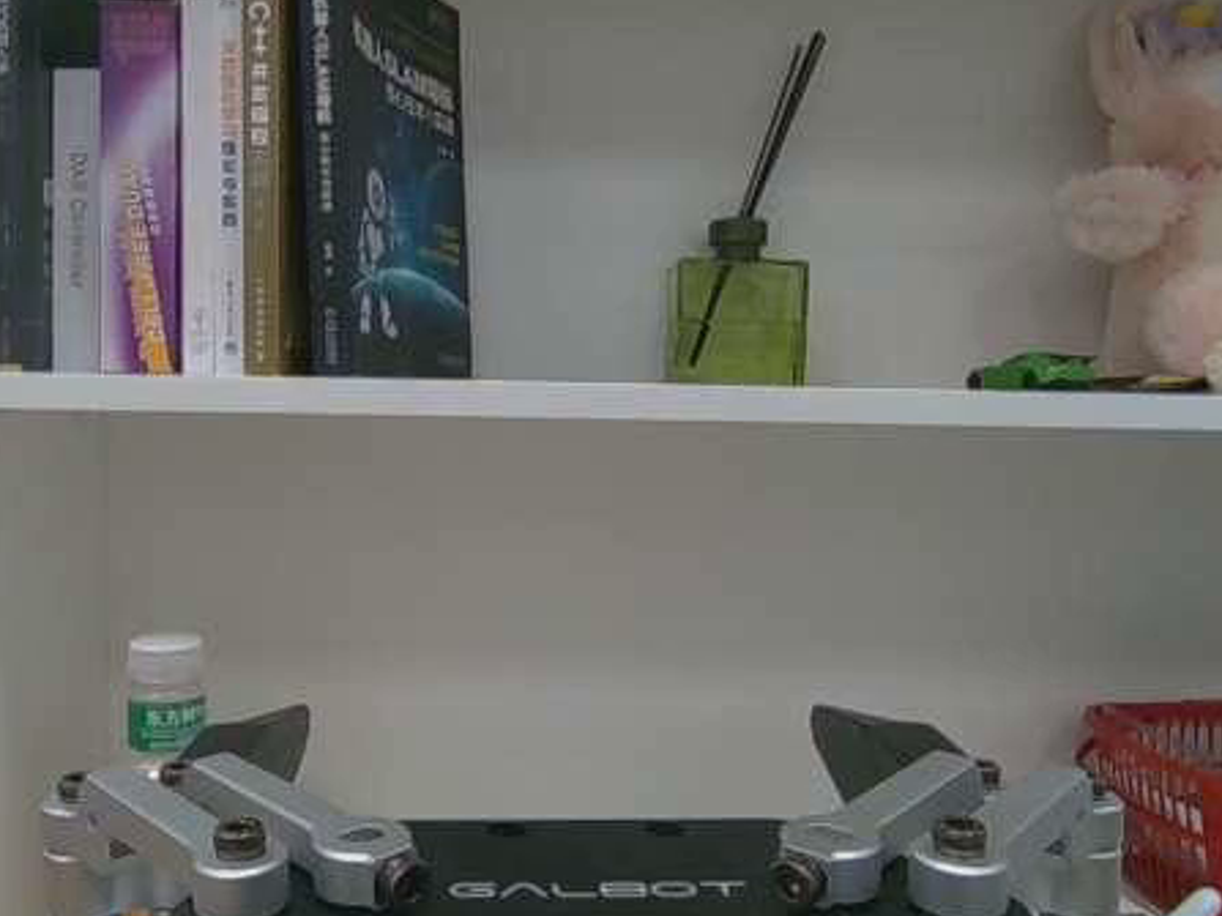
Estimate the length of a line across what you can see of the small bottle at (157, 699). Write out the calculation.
Physical size: about 4.0 cm
Edges: (127, 699), (203, 699)
Apparent size = 203 - 127 = 76 px
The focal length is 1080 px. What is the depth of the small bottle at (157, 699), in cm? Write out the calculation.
Distance = focal length * physical size / apparent size = 1080 * 4.0 / 76 = 56.8 cm
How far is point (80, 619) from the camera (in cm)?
71.6
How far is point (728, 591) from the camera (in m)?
0.79
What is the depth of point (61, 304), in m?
0.59
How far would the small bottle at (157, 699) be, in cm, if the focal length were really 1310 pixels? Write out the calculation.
Distance = focal length * physical size / apparent size = 1310 * 4.0 / 76 = 68.9 cm
